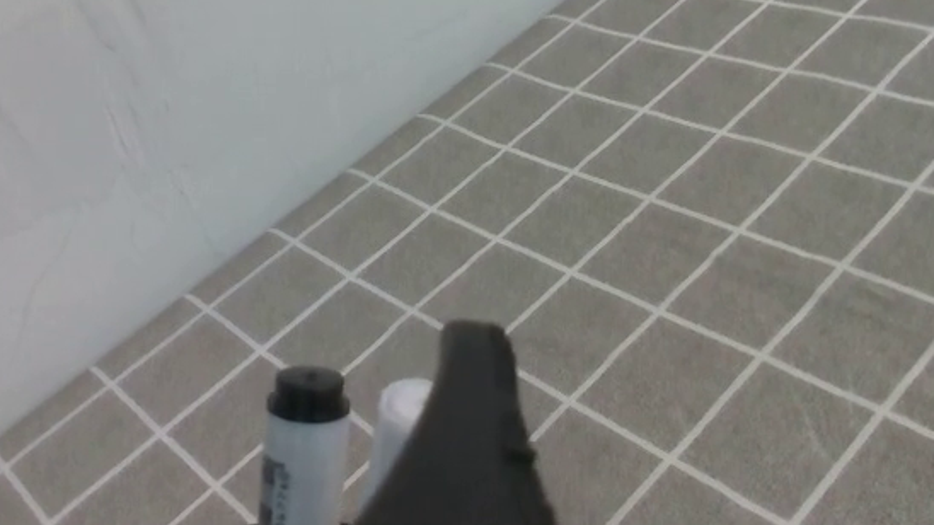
[request] Do you know how wide the black cap at (307, 394) is?
[reply] 1.3 centimetres
